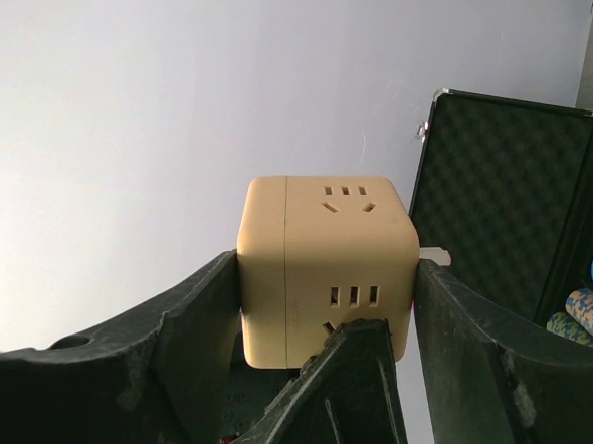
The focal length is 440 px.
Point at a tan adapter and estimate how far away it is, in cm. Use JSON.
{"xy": [327, 241], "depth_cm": 13.2}
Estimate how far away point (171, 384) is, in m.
0.09
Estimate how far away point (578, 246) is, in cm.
54.4
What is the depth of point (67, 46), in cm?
64.9
